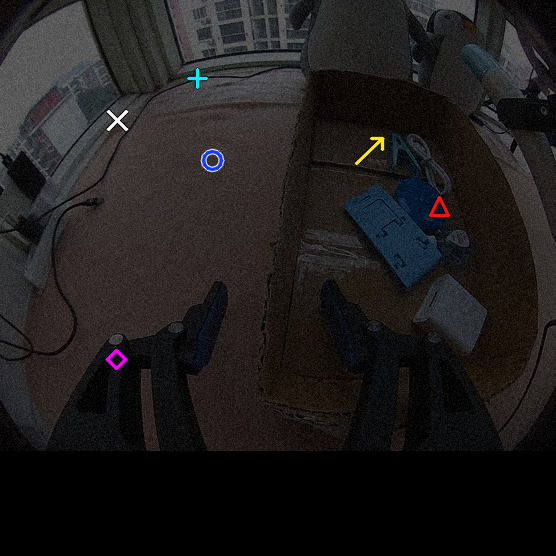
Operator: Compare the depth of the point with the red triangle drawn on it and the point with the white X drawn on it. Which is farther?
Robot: The point with the white X drawn on it
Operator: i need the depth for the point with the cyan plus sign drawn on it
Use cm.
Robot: 34.6 centimetres
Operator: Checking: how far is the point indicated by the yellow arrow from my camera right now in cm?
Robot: 20.5 centimetres
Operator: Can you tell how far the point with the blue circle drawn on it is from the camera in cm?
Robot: 21.0 centimetres
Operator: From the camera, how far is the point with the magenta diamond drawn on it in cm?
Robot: 5.6 centimetres
